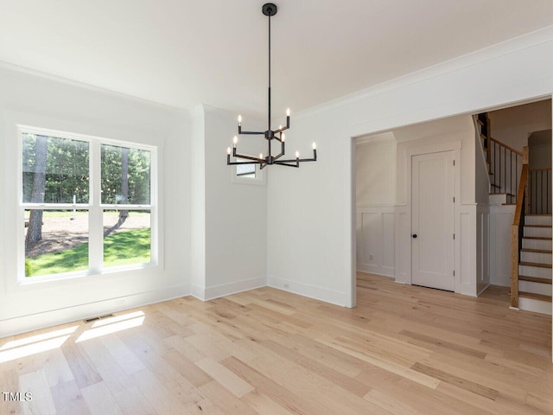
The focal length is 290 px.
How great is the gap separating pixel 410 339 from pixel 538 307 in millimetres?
2145

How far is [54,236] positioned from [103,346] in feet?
4.90

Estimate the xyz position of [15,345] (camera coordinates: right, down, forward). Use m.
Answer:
(-2.58, 1.37, 2.88)

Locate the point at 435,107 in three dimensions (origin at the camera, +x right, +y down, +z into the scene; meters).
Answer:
(1.74, -1.10, 3.20)

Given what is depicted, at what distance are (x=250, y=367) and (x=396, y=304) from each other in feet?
8.23

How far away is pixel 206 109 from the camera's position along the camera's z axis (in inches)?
169

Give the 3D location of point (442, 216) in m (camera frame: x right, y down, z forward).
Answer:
(2.79, 0.15, 4.88)

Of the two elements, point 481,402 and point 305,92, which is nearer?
point 481,402

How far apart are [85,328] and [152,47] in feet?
10.1

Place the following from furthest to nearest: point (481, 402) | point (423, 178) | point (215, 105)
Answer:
point (423, 178) → point (215, 105) → point (481, 402)

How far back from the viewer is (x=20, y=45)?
270 centimetres

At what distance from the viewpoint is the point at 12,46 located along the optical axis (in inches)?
107

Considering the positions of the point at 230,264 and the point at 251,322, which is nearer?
the point at 251,322

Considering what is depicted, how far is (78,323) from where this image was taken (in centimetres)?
344

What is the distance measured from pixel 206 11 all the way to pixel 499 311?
4.75 metres

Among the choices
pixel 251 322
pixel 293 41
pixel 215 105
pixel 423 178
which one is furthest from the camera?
pixel 423 178

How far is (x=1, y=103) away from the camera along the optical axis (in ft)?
10.1

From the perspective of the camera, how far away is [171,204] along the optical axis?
436 cm

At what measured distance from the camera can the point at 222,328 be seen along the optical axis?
10.7 feet

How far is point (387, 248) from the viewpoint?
5.86m

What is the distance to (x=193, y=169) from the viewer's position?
15.0 feet

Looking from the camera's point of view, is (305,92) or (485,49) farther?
(305,92)

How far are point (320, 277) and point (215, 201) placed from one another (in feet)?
6.43
